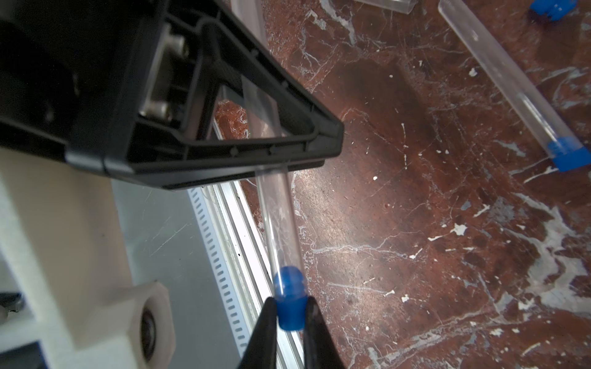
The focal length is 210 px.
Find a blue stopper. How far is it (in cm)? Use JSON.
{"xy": [292, 297], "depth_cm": 8.7}
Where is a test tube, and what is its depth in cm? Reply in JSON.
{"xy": [522, 95], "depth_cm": 15.8}
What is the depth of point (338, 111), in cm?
24.3
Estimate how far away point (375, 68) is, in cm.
22.0
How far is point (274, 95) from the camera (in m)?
0.09
